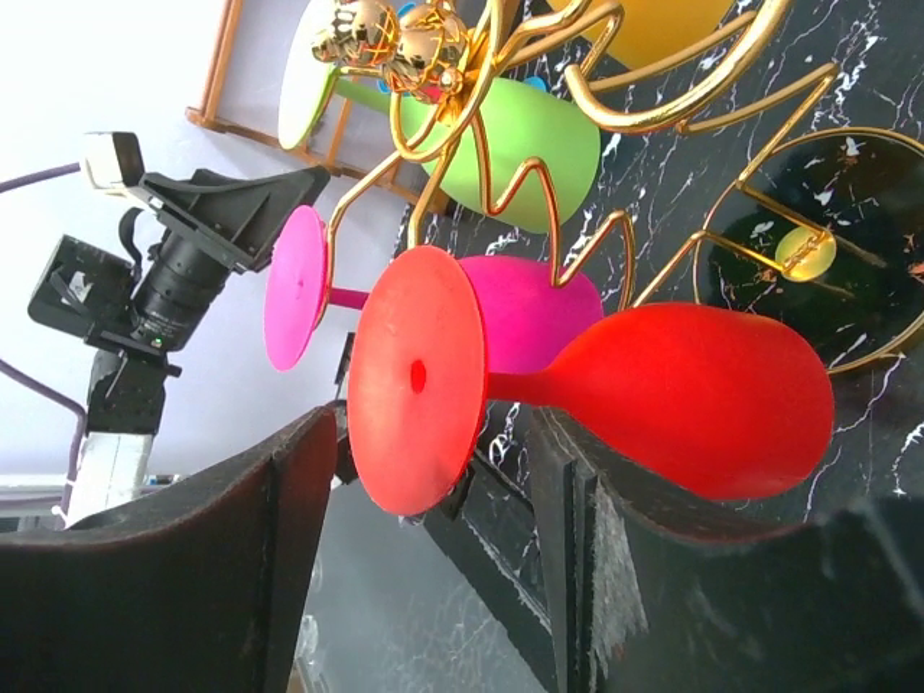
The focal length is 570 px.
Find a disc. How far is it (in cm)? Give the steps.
Location: (419, 368)
Edges: (417, 249), (417, 513)
Size in the image = 513 - 249 = 264 px
Real size: about 7.2 cm
Depth = focal length * real size / size in the image = 570 * 7.2 / 264 = 15.5 cm
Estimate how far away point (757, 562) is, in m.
0.044
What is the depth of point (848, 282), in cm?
33.2
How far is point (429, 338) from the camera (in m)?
0.154
